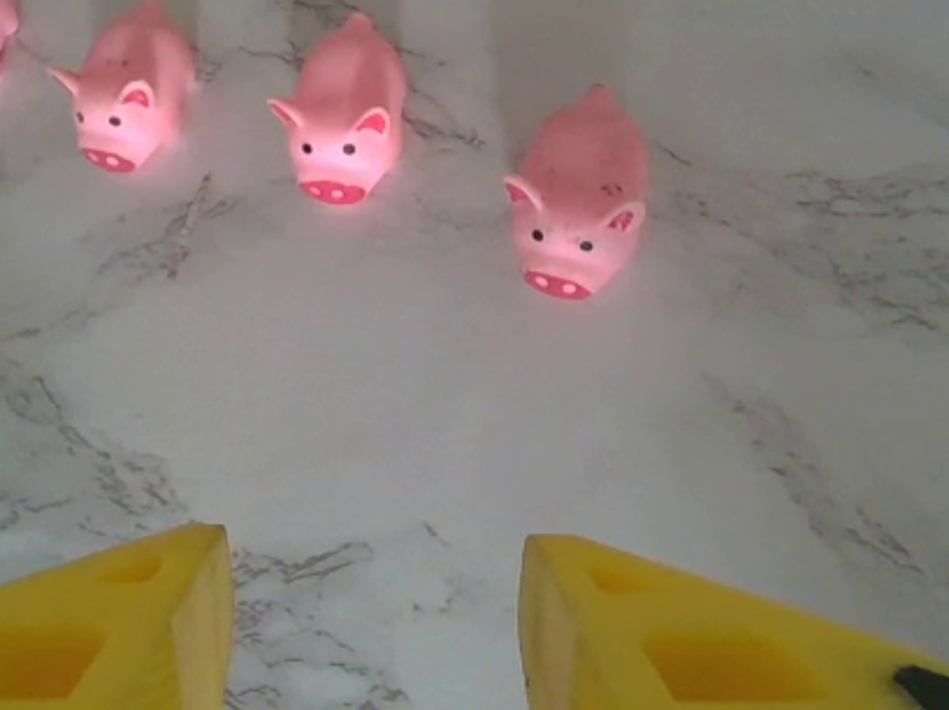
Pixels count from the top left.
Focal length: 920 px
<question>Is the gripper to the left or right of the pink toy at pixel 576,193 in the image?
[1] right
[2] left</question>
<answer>[2] left</answer>
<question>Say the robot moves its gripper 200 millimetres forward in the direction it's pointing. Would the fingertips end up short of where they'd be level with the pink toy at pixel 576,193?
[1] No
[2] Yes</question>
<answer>[1] No</answer>
